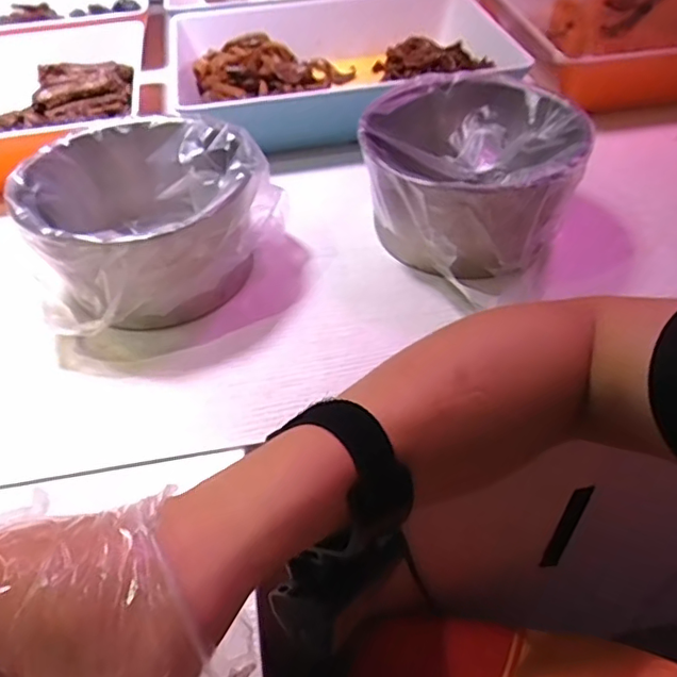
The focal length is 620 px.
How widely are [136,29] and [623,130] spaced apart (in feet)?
1.796

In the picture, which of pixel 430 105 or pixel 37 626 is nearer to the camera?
pixel 37 626

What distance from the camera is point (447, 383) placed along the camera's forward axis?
286mm

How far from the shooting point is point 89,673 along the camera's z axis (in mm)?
183

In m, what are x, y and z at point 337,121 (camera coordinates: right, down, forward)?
(-0.001, -0.216, 0.616)

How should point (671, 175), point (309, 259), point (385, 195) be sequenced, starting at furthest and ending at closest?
point (671, 175)
point (309, 259)
point (385, 195)

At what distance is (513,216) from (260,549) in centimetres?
31.2

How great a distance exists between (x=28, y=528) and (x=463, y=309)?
33.9 cm

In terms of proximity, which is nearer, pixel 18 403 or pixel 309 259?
pixel 18 403

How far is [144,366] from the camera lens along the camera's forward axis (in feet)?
1.455

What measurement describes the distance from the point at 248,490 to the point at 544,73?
0.643 metres

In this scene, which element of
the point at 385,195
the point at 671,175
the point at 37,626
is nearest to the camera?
the point at 37,626

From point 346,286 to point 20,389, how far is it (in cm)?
25.0

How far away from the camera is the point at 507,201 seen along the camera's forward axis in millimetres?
425

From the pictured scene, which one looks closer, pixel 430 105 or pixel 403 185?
pixel 403 185

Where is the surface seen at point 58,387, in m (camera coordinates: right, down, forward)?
(-0.196, 0.035, 0.432)

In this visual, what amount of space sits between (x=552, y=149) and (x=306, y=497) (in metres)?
0.395

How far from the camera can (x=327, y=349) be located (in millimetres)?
451

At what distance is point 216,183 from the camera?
1.579 feet

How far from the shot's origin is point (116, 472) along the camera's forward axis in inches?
15.12

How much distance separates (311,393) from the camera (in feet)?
1.370

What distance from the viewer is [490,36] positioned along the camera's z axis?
2.320ft

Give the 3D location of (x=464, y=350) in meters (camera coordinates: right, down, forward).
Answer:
(0.062, 0.006, 0.302)
